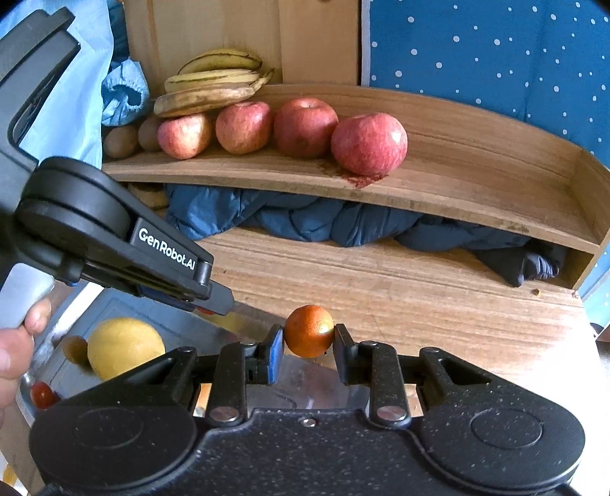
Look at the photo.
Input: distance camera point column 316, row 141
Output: About 25.4 cm
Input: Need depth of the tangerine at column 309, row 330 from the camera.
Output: About 13.7 cm
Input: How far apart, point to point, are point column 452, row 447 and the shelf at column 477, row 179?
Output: About 28.3 cm
